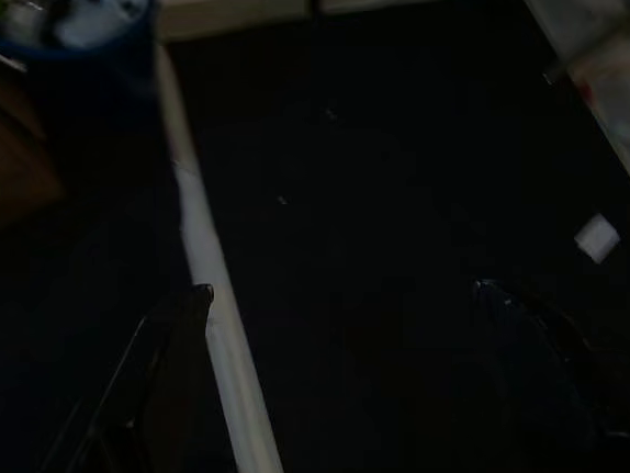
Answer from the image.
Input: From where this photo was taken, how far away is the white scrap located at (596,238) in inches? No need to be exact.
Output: 35
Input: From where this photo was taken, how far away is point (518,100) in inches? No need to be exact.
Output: 39
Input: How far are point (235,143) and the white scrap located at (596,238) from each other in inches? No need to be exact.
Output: 29
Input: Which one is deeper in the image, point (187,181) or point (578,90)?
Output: point (578,90)
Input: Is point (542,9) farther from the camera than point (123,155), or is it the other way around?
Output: point (542,9)
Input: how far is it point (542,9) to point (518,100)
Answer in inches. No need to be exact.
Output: 12
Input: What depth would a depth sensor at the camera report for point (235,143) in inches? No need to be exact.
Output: 36
